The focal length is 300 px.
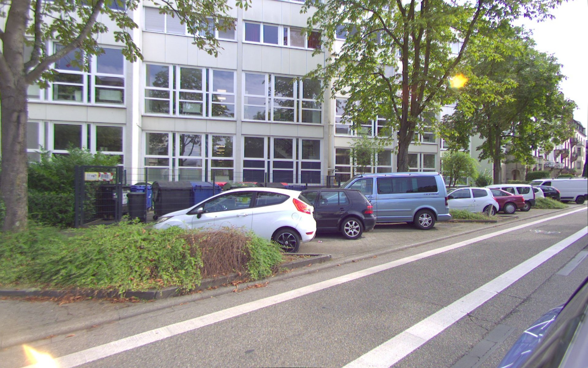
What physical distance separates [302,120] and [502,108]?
12.5 meters

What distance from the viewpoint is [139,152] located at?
16500 millimetres

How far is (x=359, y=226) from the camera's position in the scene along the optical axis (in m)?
8.71

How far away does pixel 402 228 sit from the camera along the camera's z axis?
10624 millimetres

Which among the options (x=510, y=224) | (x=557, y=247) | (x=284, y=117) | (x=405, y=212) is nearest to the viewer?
(x=557, y=247)

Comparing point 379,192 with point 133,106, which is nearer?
point 379,192

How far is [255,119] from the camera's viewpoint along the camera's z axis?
18323 mm

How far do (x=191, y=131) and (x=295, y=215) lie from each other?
41.9ft

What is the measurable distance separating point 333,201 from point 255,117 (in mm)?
14055

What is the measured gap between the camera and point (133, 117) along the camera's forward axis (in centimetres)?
1542

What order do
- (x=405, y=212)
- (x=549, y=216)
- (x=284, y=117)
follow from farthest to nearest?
(x=284, y=117) → (x=549, y=216) → (x=405, y=212)

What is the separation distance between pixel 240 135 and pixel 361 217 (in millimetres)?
11052

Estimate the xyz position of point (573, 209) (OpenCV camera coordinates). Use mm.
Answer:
(17794, 1783, 19094)

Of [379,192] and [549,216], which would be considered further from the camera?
[549,216]

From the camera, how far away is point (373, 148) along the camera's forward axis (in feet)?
79.6

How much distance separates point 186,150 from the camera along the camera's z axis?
22170mm

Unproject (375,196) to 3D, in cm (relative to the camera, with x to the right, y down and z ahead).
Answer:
(302, 53, 1068)

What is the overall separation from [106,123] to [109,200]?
5.43 metres

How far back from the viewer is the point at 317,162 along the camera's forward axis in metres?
19.2

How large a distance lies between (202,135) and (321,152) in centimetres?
730

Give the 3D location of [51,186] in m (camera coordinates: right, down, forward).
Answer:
(-7.37, 0.19, 9.40)

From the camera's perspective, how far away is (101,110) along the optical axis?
14.8 m

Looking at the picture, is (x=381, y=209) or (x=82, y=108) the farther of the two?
(x=82, y=108)
